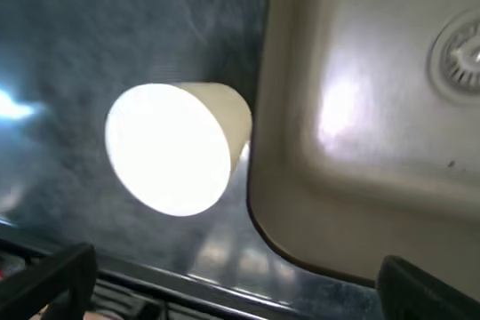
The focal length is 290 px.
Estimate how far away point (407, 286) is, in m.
0.082
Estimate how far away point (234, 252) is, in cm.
28.3
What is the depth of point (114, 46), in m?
0.237
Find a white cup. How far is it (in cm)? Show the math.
Position in the image: (180, 124)
Edges: (178, 84), (178, 215)
Size in the image = 215 - 84 = 131 px
Physical size ≈ 6.8 cm
Depth = focal length × physical size / size in the image = 290 × 6.8 / 131 = 15.1 cm
